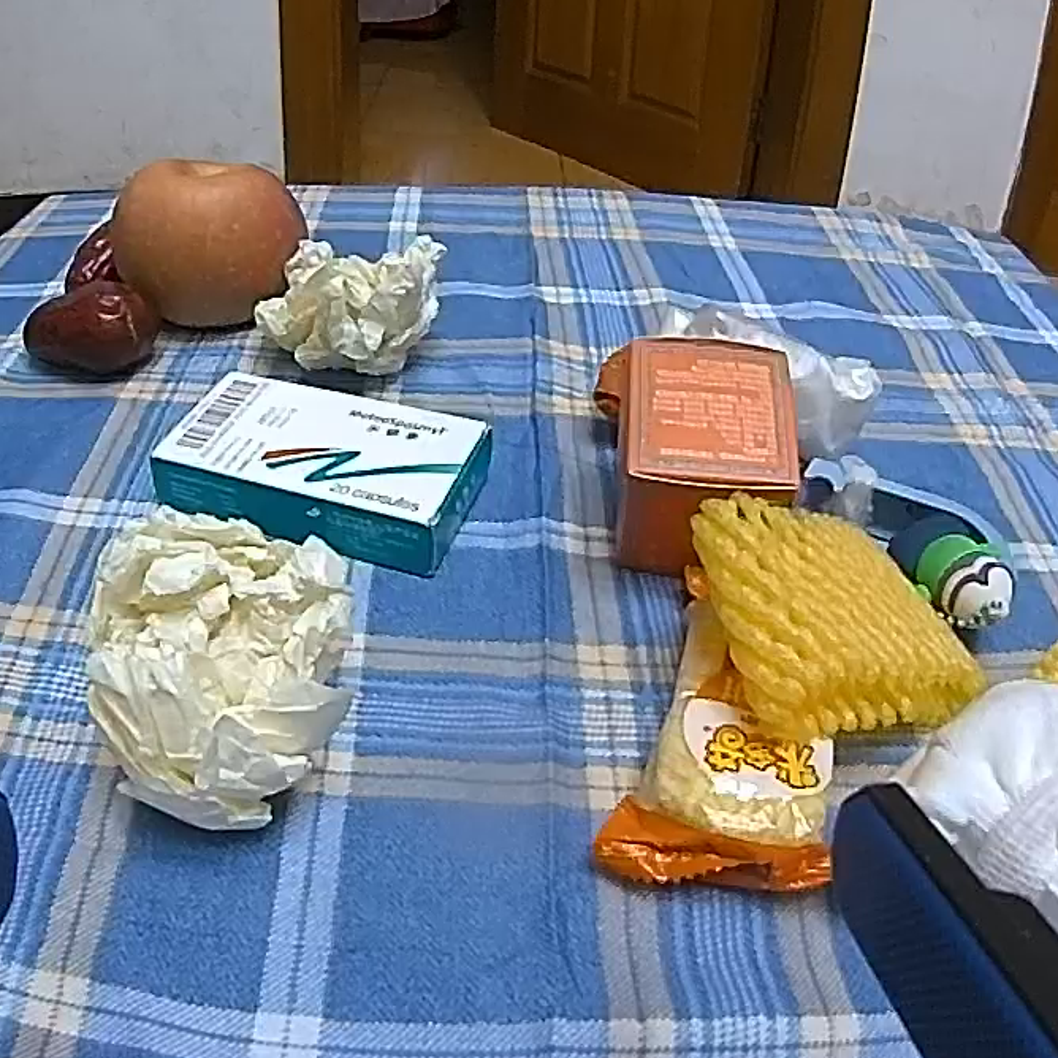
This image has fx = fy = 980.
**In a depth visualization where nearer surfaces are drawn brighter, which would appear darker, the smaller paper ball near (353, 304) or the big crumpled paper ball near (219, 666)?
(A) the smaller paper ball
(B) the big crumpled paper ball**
A

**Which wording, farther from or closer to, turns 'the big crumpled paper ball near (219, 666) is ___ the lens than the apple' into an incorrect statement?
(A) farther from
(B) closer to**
A

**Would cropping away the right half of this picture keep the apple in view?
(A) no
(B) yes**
B

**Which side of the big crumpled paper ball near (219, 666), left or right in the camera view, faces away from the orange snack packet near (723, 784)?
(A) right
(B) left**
B

